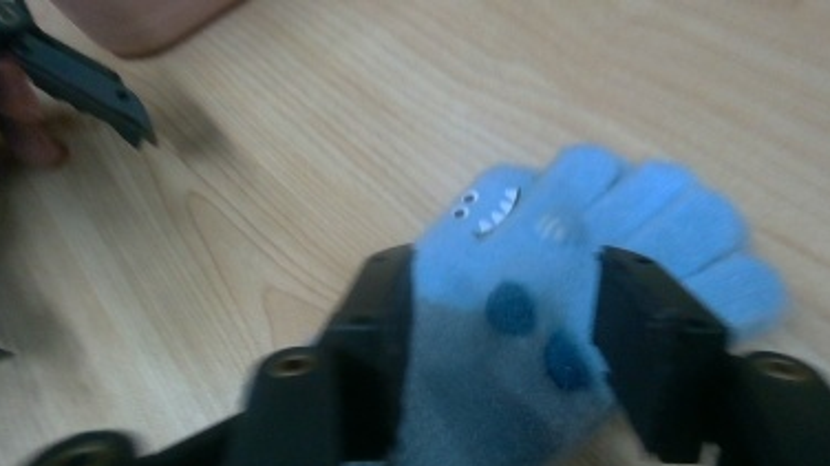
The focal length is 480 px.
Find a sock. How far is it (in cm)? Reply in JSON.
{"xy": [508, 398], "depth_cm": 11.6}
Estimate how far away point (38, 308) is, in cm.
17.2
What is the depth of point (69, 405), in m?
0.154
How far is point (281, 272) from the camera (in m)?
0.165
